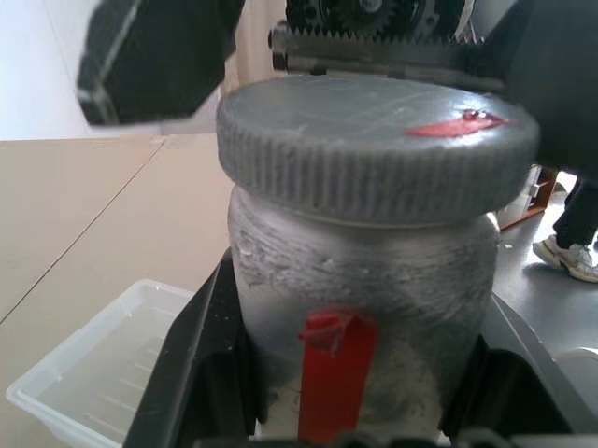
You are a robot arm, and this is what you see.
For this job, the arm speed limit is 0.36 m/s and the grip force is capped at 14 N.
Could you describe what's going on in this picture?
A black gripper is around a silvery-grey container with a ridged grey lid and red marks on its lid and side. A clear, shallow tray sits on a beige surface to the left. In the background on the right, someone's shoe is visible on a grey floor.
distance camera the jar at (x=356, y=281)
5.3 cm
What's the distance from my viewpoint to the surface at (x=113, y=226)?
40.9 cm
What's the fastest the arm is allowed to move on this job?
The arm may move at up to 0.36 m/s.
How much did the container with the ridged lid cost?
The photo doesn't show a price, so I can't tell what it cost.
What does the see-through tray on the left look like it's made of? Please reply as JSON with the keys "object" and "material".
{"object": "see-through tray", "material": "plastic"}
